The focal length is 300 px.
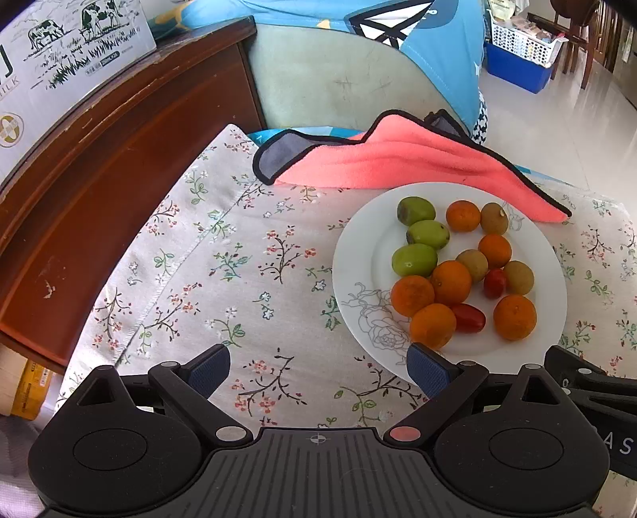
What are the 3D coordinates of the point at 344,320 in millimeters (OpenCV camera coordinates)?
(17, 32, 209)

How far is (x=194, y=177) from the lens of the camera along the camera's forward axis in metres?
0.303

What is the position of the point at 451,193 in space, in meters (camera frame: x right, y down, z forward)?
(0.131, -0.082, 0.266)

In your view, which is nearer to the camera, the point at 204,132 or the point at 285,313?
the point at 285,313

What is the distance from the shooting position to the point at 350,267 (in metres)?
0.236

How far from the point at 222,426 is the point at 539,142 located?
1.299 metres

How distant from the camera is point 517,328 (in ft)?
0.566

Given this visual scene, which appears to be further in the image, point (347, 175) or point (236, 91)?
point (236, 91)

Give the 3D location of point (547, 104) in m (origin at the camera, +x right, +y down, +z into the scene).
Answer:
(1.180, -0.884, 1.006)

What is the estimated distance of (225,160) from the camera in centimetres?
33.2

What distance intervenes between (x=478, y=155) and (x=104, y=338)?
425 mm

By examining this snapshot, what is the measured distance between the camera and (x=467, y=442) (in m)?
0.053

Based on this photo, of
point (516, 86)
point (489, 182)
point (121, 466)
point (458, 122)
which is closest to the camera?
point (121, 466)

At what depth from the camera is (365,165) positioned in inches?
11.49

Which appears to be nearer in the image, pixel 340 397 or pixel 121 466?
pixel 121 466

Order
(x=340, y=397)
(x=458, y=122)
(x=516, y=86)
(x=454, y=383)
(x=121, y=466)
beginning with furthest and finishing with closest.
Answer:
(x=516, y=86), (x=458, y=122), (x=340, y=397), (x=454, y=383), (x=121, y=466)

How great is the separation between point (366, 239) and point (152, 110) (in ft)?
0.839

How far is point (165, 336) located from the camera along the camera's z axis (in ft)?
0.782

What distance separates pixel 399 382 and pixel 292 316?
9.6 cm

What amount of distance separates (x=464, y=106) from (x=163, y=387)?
39.3 centimetres

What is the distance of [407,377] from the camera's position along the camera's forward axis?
0.587ft

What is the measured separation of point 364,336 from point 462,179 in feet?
0.648

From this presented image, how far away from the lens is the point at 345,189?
30.8cm
